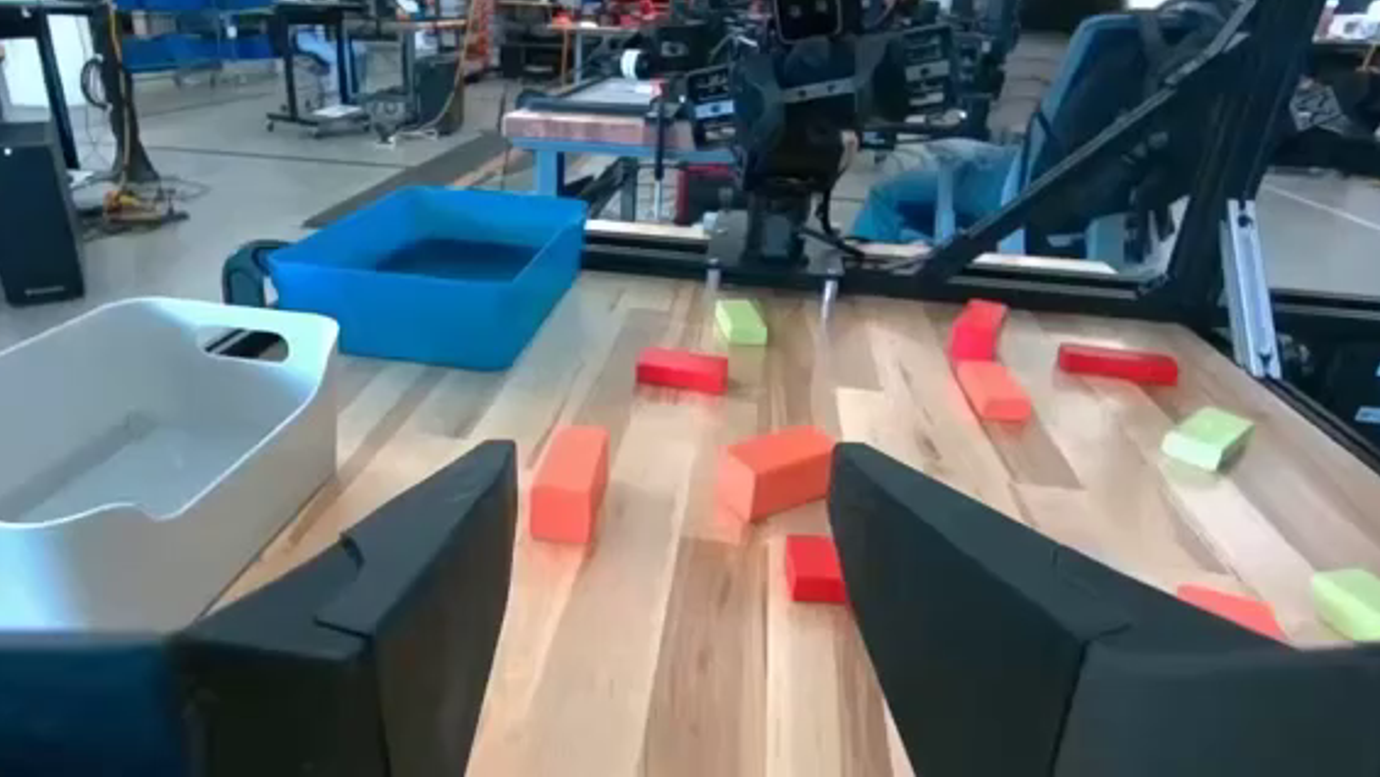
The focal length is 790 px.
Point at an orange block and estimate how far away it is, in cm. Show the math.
Location: (775, 463)
Endpoints: (763, 435), (787, 507)
Span in pixels = sqrt((787 - 763)**2 + (507 - 435)**2) = 76 px
Physical span ~ 3.9 cm
Depth = focal length * physical span / span in pixels = 790 * 3.9 / 76 = 40.5 cm
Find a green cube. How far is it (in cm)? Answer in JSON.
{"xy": [1205, 443], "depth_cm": 46.4}
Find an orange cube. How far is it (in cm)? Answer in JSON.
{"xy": [997, 399], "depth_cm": 51.8}
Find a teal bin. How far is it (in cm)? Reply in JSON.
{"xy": [499, 250], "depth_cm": 78.0}
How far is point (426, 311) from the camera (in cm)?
53.9
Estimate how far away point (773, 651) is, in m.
0.324
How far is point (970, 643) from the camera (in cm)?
7.3
